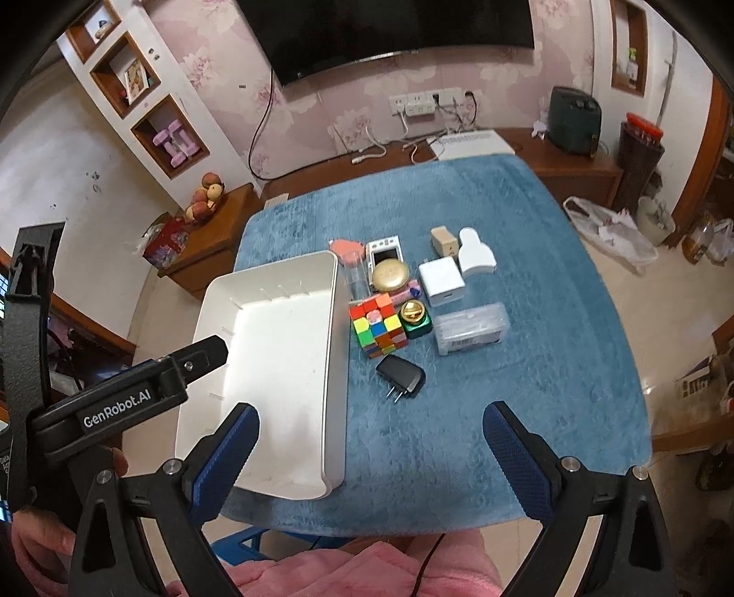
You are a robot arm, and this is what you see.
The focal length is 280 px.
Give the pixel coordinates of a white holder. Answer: (476, 254)
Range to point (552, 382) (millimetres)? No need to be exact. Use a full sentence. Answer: Along the camera's viewing axis, point (552, 382) is 300mm out.
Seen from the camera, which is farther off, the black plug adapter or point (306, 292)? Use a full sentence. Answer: As for the black plug adapter and point (306, 292), the farther away is point (306, 292).
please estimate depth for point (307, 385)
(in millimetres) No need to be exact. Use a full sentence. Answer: The distance from the camera to point (307, 385) is 390mm.
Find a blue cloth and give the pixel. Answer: (528, 413)
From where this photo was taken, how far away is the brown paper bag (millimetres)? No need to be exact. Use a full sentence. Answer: I can't spot any brown paper bag.
